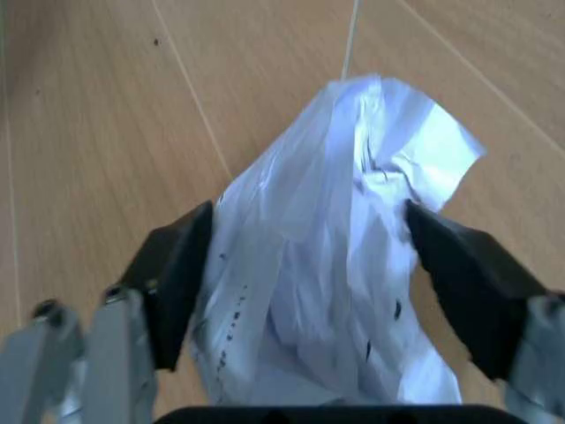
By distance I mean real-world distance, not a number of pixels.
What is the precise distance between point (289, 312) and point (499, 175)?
0.431ft

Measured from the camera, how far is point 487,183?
15.5 cm

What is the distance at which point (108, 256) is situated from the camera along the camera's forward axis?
18.7 cm

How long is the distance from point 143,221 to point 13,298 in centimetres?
9.7

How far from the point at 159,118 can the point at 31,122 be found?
127mm

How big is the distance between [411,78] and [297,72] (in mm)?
77

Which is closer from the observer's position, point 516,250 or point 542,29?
point 516,250

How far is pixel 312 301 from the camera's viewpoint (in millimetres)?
118

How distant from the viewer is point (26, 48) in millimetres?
280

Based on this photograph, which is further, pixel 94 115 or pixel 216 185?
pixel 94 115

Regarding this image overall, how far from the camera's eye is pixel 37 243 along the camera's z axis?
0.661ft

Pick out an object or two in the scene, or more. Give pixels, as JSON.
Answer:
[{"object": "wad", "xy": [340, 257]}]

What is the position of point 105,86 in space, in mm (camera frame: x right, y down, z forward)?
(-149, -81, 241)

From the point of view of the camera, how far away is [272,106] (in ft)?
0.657

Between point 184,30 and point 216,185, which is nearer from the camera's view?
point 216,185

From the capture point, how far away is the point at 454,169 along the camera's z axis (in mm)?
131

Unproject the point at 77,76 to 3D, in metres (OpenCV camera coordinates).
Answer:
(-0.181, -0.092, 0.252)

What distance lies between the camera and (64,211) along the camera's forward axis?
0.676 ft
